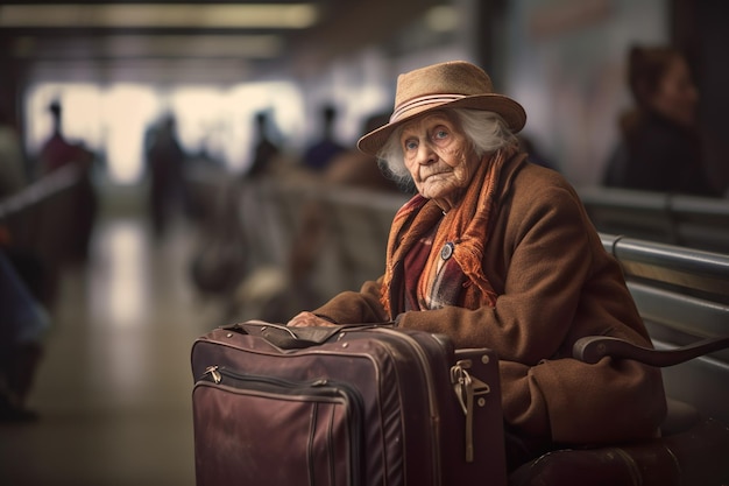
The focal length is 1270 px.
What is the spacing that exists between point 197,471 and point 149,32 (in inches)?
1318

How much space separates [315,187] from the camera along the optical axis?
8.57m

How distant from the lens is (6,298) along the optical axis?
6316 millimetres

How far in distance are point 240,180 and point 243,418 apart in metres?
11.3

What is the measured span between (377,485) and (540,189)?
629 millimetres

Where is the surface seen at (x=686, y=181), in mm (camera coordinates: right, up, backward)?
(1519, 291, -5984)

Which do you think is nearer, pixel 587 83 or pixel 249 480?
pixel 249 480

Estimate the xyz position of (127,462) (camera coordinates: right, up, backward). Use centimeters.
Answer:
(-93, -86, -497)

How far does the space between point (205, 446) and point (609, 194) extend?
3.39 metres

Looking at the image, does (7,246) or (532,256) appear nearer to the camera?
(532,256)

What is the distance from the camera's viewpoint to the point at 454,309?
2334mm

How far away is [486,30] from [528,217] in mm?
12101

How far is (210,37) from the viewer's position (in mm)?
36469

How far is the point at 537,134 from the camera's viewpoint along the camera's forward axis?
1218 cm

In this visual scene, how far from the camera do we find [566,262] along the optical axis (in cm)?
230

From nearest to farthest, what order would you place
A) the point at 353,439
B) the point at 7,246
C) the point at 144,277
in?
the point at 353,439, the point at 7,246, the point at 144,277

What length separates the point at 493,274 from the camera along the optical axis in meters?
2.39

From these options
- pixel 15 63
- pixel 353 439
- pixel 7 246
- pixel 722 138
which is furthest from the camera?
pixel 15 63

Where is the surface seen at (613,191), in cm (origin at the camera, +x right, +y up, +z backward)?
(118, 24, -605)

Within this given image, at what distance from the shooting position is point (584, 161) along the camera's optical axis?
10.9m

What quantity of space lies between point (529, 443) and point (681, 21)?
6.93 metres

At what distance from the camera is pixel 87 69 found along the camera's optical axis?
43.2 meters

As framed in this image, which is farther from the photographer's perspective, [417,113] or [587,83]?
[587,83]
